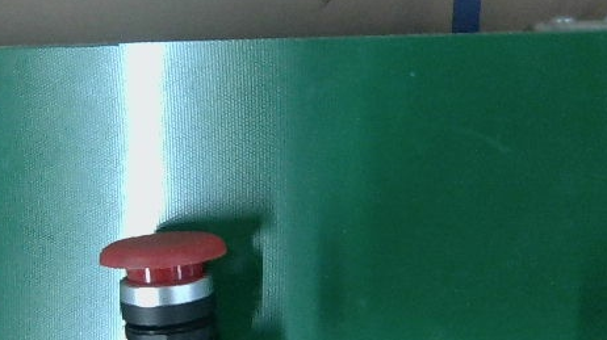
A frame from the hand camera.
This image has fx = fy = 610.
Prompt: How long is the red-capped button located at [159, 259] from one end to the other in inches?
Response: 1.4 inches

